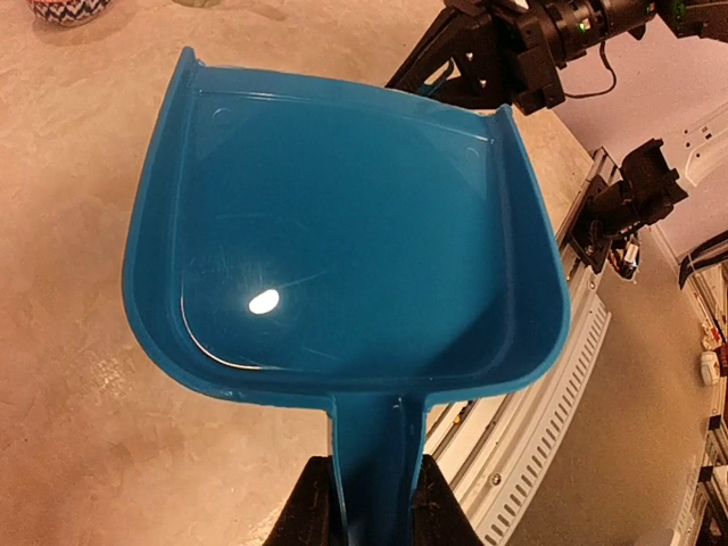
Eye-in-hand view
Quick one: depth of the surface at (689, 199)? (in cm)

56.1 centimetres

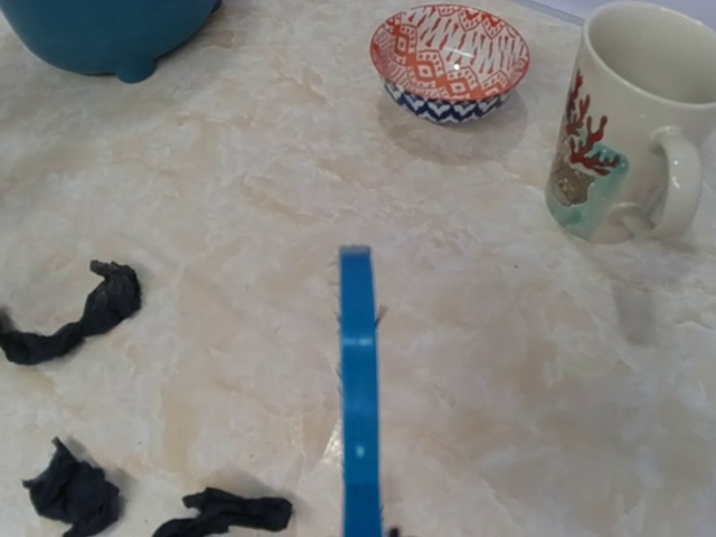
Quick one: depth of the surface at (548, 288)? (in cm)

35.8 centimetres

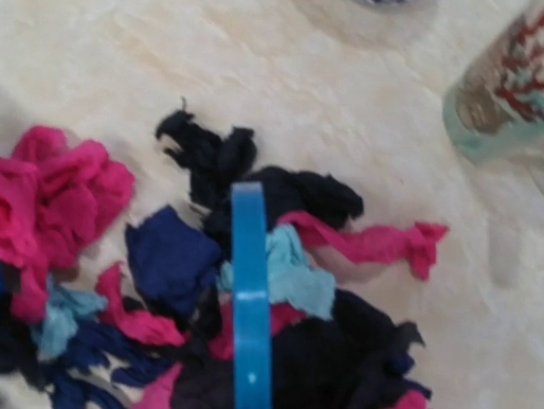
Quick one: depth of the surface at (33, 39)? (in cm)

29.7 centimetres

